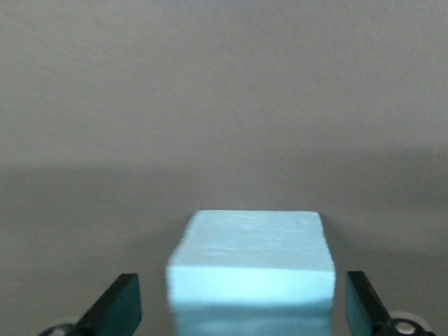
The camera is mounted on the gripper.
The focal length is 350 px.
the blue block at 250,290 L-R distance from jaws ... right 0.4 cm
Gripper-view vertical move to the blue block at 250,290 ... up
